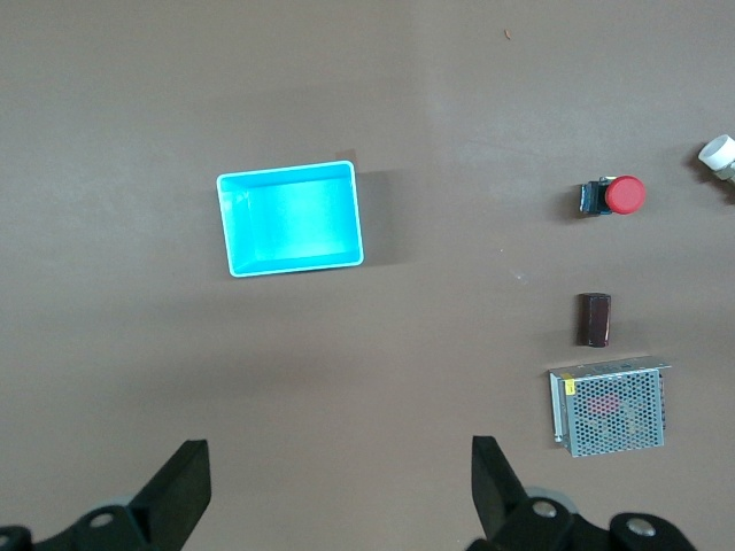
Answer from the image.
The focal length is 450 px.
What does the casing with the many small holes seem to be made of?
It seems to be made of metal.

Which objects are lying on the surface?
Blue tray, red button, white-capped object, dark cylinder, perforated metal box

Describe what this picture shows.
A robot gripper's two black fingers reach in over a plain grey-brown surface with a few scattered objects on it, including an empty bright blue tray.

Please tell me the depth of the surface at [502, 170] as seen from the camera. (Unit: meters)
Around 0.524 m.

